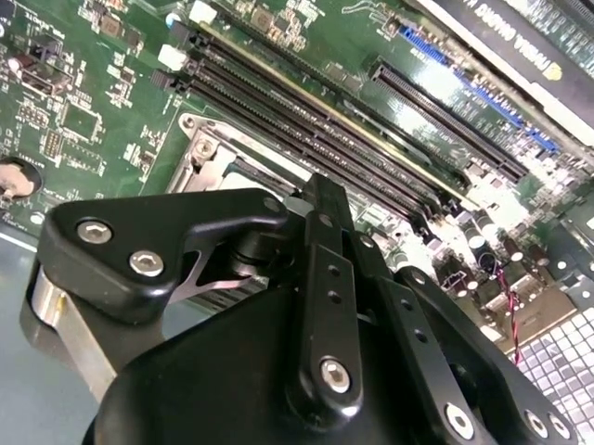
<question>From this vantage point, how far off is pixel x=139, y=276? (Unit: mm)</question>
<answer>Maybe 69 millimeters.</answer>
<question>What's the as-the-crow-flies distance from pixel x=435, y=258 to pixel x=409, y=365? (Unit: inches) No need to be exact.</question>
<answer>Just about 6 inches.</answer>
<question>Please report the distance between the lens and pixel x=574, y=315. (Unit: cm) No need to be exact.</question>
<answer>The depth is 18 centimeters.</answer>
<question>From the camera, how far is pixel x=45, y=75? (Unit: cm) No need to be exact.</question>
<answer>Pixel x=45, y=75 sits about 16 centimeters away.</answer>
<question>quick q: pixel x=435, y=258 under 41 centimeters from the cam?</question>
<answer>yes</answer>
